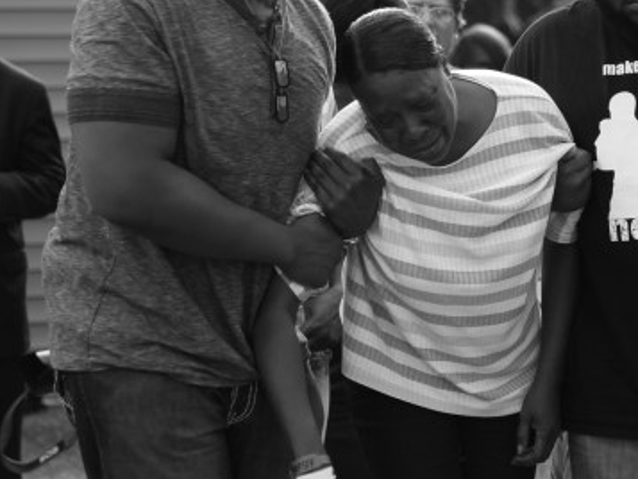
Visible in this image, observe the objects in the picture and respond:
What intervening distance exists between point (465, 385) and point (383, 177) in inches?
19.2

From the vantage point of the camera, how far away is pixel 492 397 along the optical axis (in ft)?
15.2

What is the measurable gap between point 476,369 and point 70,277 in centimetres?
90

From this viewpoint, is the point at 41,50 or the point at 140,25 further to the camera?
the point at 41,50

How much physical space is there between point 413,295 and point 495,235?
0.23 metres

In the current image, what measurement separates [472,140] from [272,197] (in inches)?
18.6

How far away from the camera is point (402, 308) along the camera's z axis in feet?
15.2

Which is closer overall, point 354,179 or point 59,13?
point 354,179

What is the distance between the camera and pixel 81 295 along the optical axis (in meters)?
4.43

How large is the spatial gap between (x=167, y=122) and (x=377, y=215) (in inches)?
23.2

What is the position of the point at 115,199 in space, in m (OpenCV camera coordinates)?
(-0.41, -0.08, 4.24)

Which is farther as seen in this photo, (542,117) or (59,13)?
(59,13)

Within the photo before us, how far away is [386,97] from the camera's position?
4493mm

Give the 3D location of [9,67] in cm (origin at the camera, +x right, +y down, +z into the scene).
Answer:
(-119, -67, 820)

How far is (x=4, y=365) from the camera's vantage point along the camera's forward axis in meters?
7.93

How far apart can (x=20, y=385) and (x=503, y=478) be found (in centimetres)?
371

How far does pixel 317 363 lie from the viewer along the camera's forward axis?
213 inches

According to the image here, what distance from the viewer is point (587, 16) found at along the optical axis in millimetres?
4651

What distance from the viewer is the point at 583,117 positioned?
4.60 m

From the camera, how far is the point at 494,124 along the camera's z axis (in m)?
4.59

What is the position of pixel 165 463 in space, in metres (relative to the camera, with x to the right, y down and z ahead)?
(-0.32, 0.46, 4.41)
